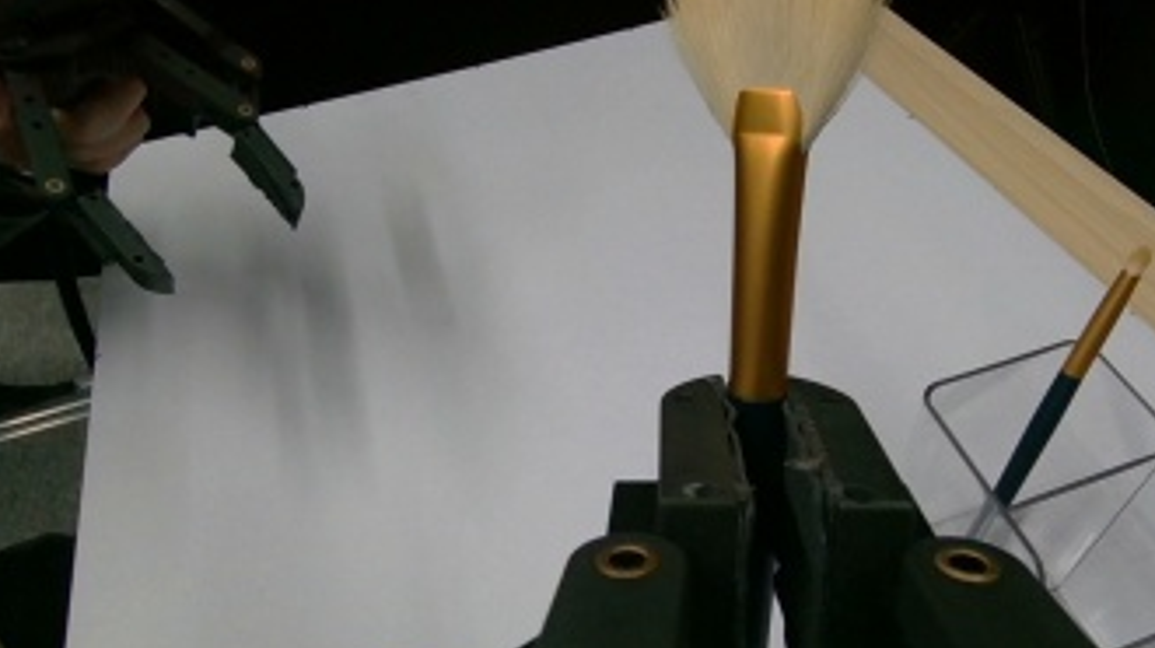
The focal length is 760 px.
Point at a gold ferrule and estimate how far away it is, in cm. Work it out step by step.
Position in the image: (771, 120)
Opposite edges: (764, 401), (769, 89)
Size in the image = sqrt((769 - 764)^2 + (401 - 89)^2) = 312 px
Physical size: about 3.6 cm
Distance from the camera = focal length * physical size / size in the image = 760 * 3.6 / 312 = 8.8 cm
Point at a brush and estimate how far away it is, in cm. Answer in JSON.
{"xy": [771, 19], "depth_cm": 8.3}
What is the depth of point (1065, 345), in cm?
24.1
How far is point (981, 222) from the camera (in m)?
0.432
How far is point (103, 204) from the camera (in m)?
0.281
